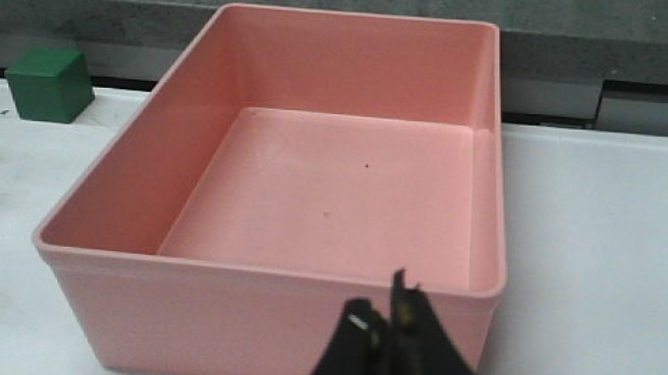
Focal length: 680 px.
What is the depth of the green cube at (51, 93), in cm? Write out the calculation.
Real size ~ 7.1 cm
Edges: (39, 48), (60, 122)
Size in the image = sqrt((60 - 39)**2 + (122 - 48)**2) = 77 px
Distance from the camera = focal length * real size / size in the image = 680 * 7.1 / 77 = 62.7 cm
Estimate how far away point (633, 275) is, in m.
0.48
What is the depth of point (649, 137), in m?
0.63
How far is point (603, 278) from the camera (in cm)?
47.8
